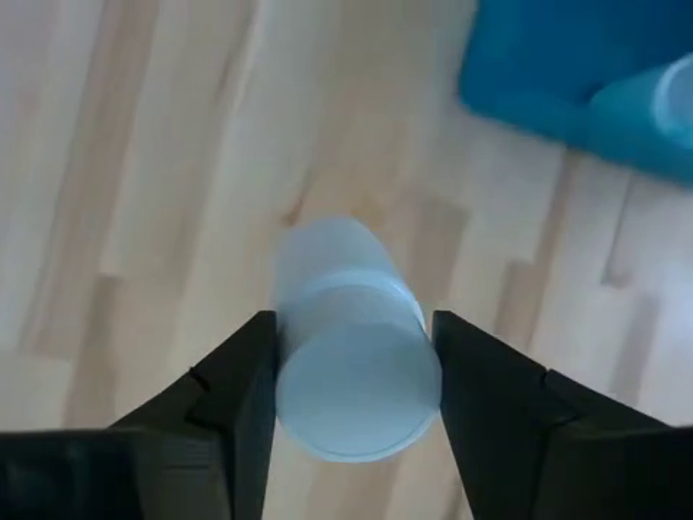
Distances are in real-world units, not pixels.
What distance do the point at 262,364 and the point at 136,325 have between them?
0.177 m

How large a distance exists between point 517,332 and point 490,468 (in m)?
0.202

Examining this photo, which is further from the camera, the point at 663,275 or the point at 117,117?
the point at 663,275

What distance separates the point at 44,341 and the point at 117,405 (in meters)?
0.048

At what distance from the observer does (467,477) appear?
0.289ft

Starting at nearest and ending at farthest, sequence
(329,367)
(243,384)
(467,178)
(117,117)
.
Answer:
(243,384) < (329,367) < (117,117) < (467,178)

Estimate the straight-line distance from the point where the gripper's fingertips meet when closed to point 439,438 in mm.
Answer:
183

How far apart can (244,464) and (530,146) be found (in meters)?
0.239

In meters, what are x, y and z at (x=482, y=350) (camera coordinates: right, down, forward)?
(0.024, 0.016, 0.085)

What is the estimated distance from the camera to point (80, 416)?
23.1cm

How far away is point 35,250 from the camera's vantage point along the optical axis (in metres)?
0.219

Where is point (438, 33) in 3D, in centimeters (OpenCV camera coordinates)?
(4.7, -11.8, 24.5)

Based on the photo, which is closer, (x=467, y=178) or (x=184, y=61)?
(x=184, y=61)

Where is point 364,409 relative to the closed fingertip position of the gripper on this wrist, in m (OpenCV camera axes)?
(-0.001, 0.013, -0.014)

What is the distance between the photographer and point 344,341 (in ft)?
0.301

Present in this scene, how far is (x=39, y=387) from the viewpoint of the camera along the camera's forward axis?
22.6 centimetres

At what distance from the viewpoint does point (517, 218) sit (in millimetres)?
261

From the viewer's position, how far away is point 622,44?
0.262 metres

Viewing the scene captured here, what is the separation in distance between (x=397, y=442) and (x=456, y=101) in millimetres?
201

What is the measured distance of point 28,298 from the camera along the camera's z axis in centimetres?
22.1

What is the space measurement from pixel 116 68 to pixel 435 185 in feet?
0.565

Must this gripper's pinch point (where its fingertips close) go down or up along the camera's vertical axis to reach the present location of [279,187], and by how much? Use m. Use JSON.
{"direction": "up", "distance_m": 0.055}

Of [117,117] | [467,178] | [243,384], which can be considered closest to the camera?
[243,384]

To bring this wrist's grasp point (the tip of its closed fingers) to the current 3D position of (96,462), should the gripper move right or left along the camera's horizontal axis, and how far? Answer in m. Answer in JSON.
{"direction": "left", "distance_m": 0.023}

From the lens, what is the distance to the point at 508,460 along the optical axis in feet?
0.238

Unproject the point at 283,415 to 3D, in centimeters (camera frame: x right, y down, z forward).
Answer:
(-1.3, 3.1, 9.3)
